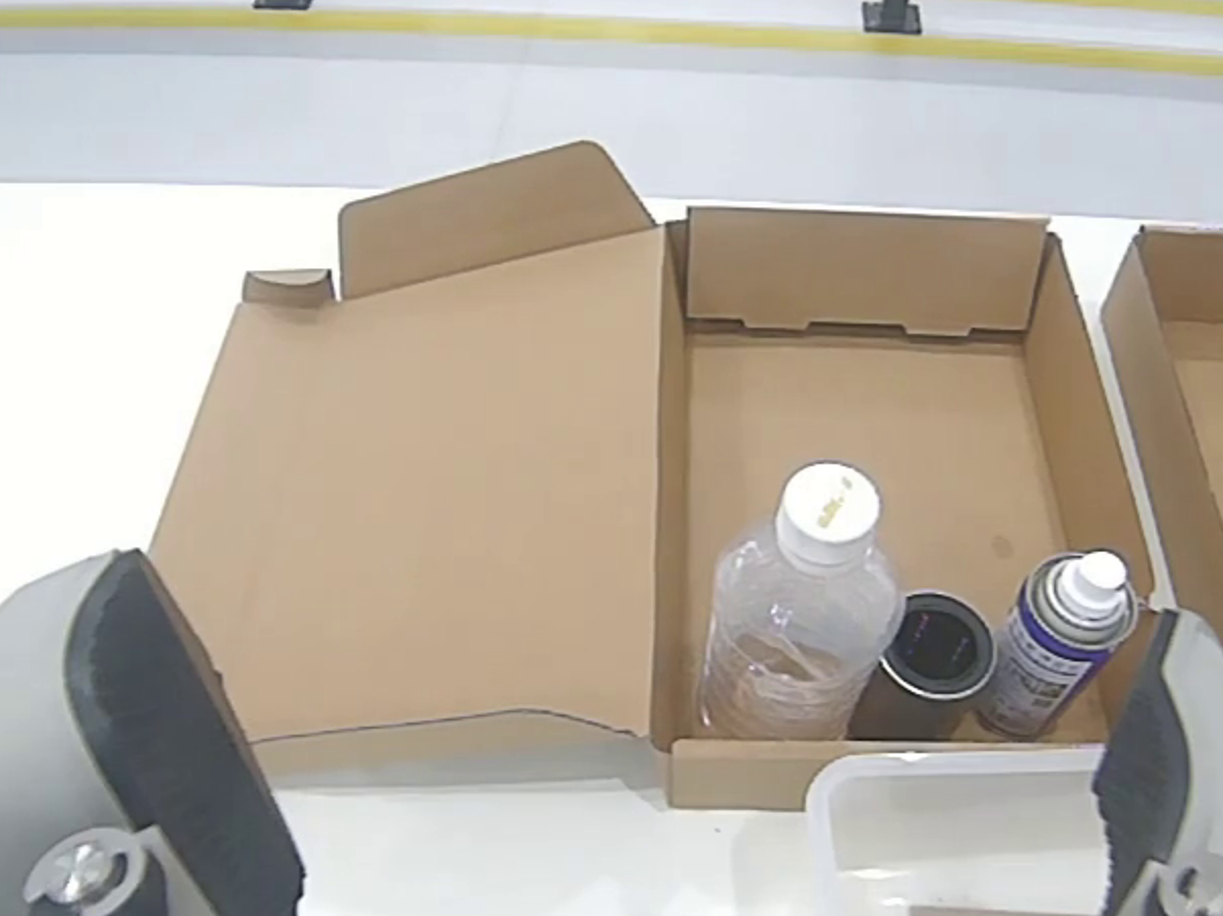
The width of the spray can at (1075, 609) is 1.6 in.
